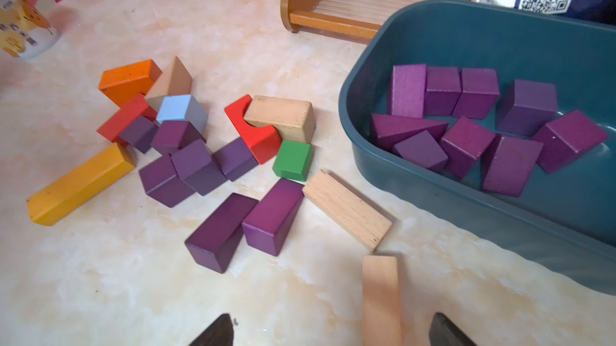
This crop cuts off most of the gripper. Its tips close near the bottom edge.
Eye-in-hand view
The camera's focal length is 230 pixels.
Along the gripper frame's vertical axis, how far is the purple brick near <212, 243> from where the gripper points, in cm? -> Down 2.1 centimeters
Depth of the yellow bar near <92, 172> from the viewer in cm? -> ~22.5 centimeters
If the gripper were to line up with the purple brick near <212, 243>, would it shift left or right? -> Left
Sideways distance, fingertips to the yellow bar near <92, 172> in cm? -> Left 23.5 centimeters
